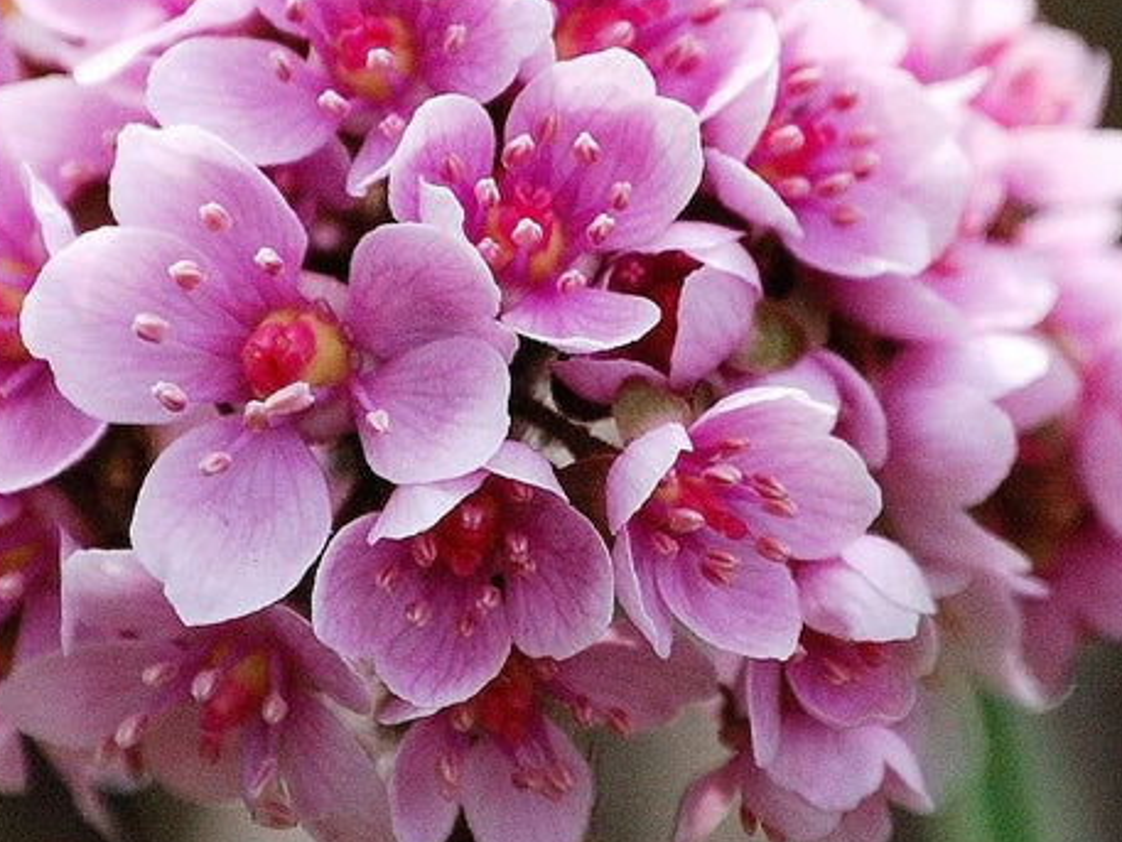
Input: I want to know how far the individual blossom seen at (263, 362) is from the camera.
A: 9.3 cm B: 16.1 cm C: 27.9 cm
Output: B
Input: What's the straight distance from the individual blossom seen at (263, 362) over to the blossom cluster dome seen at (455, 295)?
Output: 1.2 cm
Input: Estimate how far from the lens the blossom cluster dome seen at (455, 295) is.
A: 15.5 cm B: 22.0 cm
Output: A
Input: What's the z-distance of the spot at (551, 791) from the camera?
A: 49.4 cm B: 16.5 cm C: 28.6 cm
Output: B
